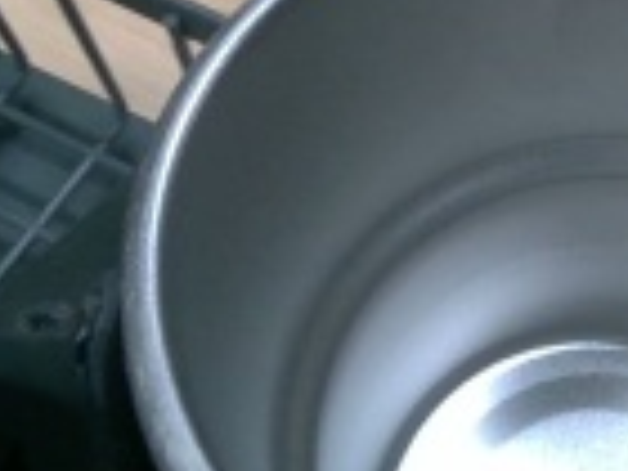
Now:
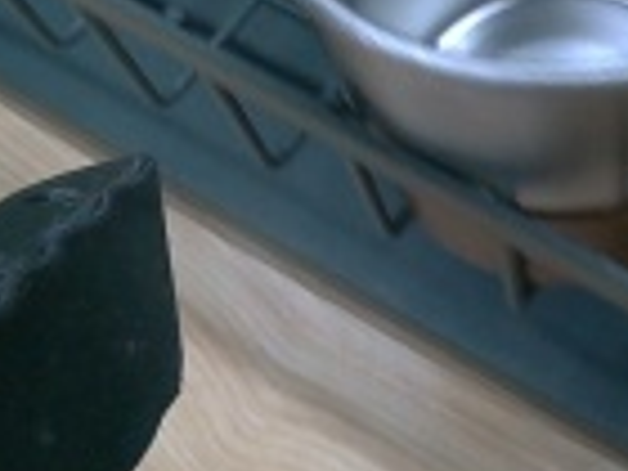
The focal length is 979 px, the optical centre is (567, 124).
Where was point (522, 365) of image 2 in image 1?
out of view
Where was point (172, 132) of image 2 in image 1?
out of view
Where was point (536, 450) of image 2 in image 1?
out of view
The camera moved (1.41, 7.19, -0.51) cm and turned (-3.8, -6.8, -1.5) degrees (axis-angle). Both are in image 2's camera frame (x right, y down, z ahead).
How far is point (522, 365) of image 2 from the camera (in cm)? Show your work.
In image 1: out of view, so can't triangulate
Estimated depth: about 20.0 cm
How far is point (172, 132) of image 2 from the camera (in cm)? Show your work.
In image 1: out of view, so can't triangulate
Estimated depth: about 22.0 cm
